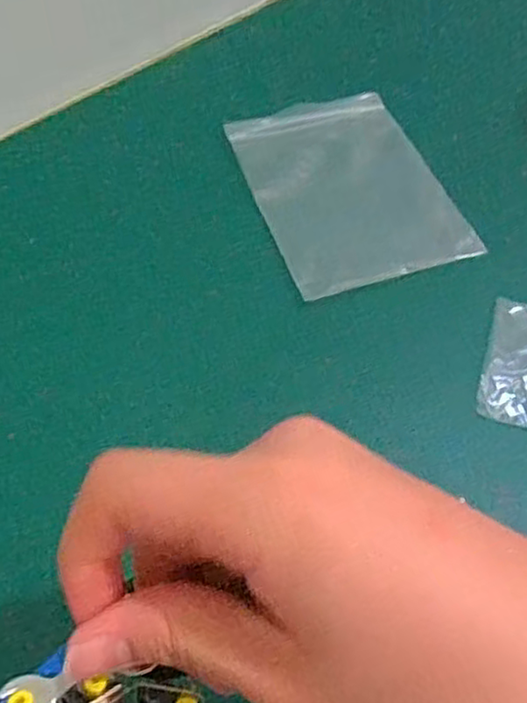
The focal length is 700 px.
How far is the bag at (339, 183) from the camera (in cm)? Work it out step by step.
Opposite edges: (224, 125), (486, 251)
Actual span ≈ 19.1 cm
Span in the image = √((486 − 224)² + (251 − 125)²) = 291 px
Depth = focal length × actual span ÷ span in the image = 700 × 19.1 ÷ 291 = 45.9 cm
